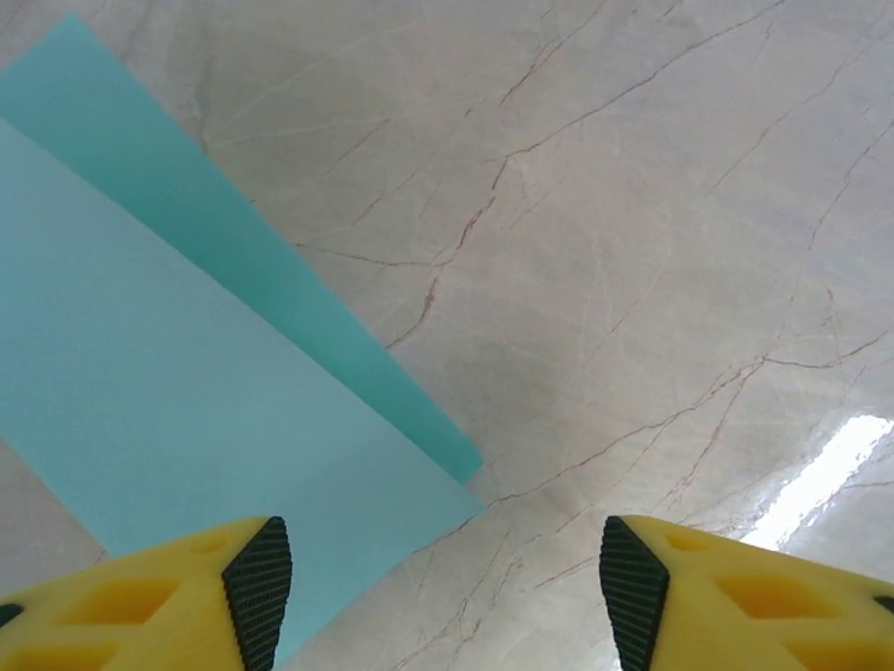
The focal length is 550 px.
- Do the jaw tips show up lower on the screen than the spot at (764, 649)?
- no
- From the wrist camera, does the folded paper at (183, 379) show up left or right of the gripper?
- left
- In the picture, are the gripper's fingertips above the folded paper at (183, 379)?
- no
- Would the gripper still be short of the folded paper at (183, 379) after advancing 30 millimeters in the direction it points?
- yes
